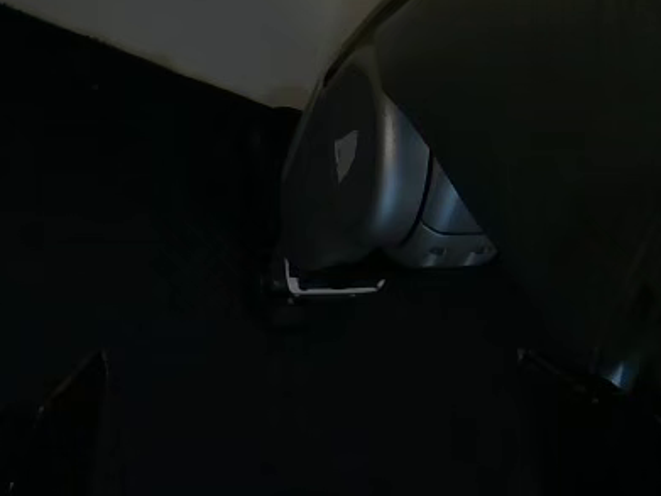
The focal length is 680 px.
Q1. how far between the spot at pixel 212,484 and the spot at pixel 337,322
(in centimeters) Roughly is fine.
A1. 17

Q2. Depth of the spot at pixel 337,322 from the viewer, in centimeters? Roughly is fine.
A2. 57

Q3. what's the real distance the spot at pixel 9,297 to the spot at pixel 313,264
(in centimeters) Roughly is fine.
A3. 29

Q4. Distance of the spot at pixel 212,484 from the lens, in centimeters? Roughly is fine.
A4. 56

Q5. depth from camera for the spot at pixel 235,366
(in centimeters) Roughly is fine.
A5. 56

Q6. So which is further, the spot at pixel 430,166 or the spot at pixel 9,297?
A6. spot at pixel 9,297

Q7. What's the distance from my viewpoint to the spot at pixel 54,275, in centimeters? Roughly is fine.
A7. 52

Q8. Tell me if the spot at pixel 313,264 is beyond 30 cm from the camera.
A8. Yep.

